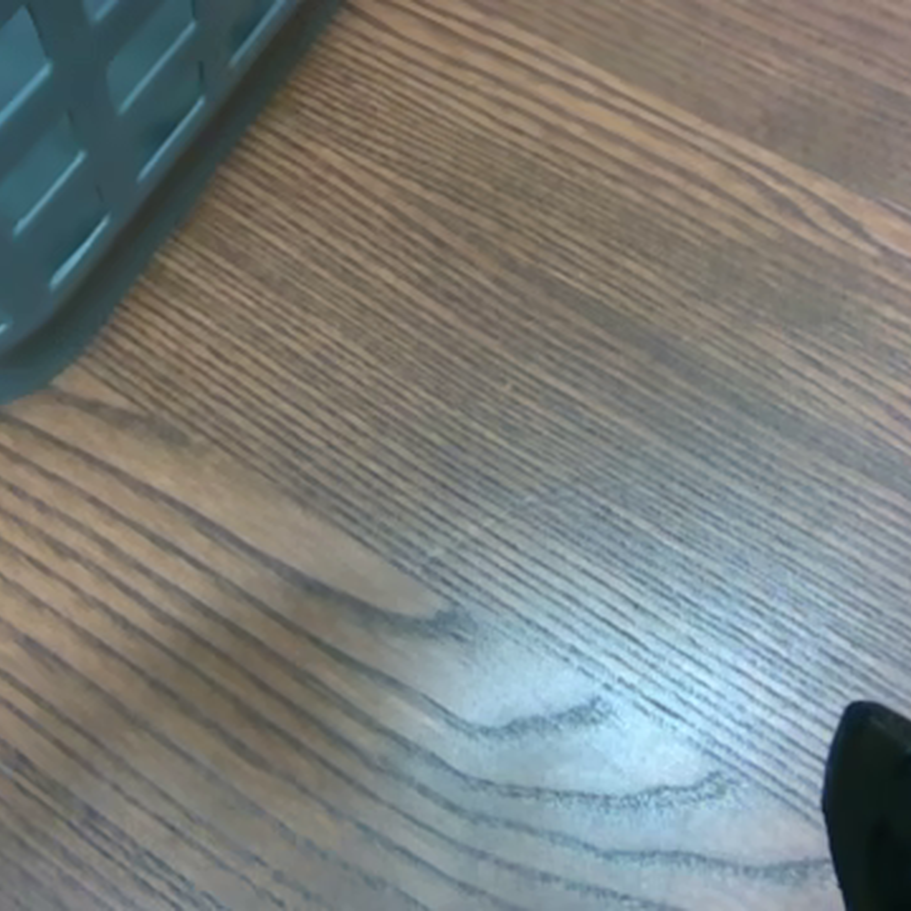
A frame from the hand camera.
Please report the left/right offset of the basket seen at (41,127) from the gripper. (in centimetres) Return JSON. Positive means left.
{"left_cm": 5.4}
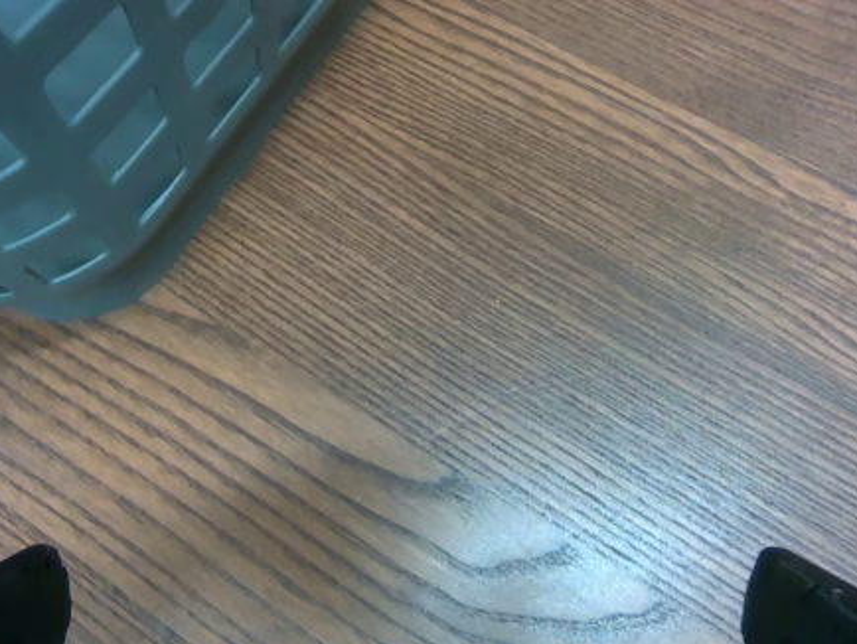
Please report the left/right offset of the basket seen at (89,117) from the gripper. (in centimetres) Return JSON. Count left as positive.
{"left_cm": 5.9}
